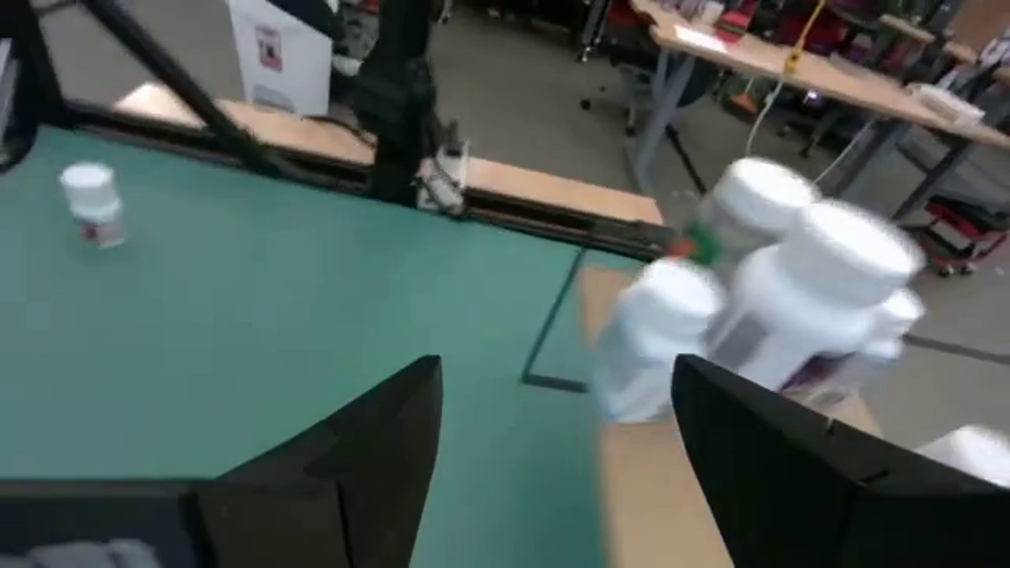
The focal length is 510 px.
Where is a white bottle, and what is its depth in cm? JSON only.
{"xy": [668, 306], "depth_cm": 23.3}
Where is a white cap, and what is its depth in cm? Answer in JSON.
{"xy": [849, 257], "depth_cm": 20.8}
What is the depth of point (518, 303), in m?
0.534
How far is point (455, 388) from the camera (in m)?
0.439
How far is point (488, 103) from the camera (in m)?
3.025
